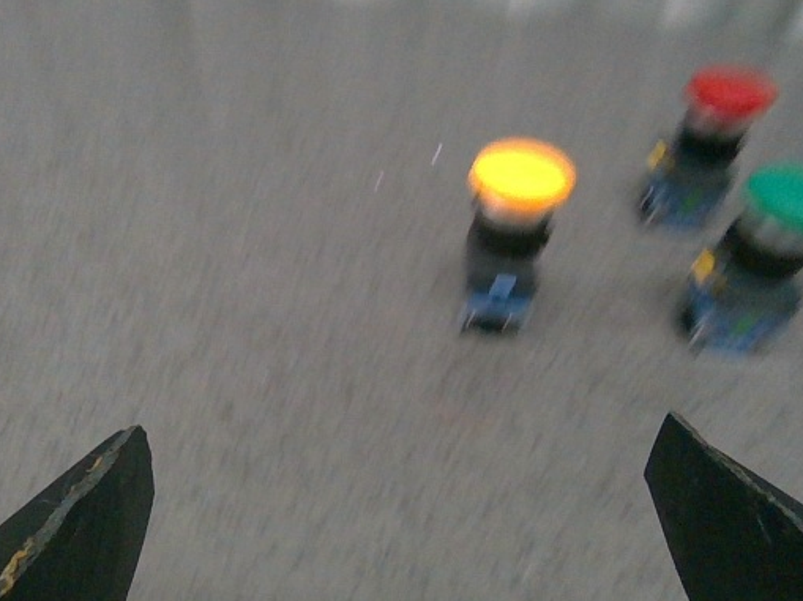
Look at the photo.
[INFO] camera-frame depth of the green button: 22.8 cm
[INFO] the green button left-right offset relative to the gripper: right 15.9 cm
